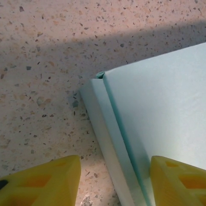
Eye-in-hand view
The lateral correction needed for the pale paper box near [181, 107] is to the right.
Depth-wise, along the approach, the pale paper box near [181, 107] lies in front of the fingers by 2.9 cm.
